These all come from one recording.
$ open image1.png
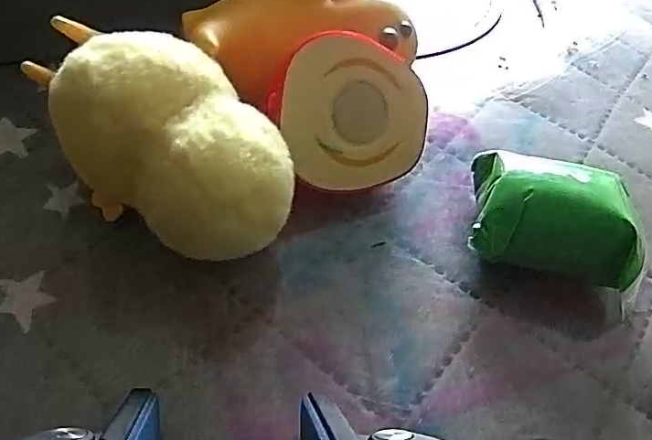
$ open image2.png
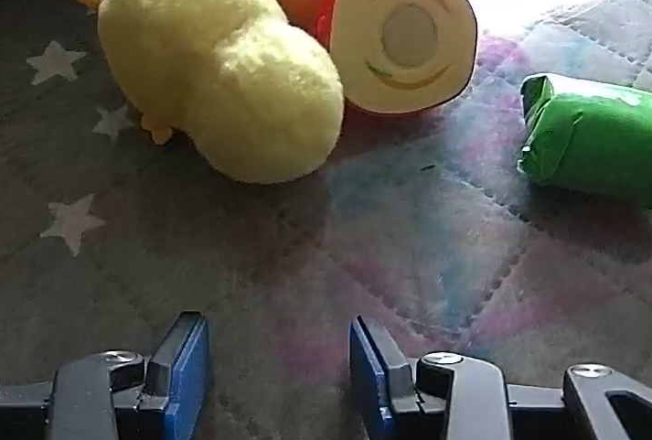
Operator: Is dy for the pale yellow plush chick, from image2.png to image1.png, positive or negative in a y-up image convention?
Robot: Negative
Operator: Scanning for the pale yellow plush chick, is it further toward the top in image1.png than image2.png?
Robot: No
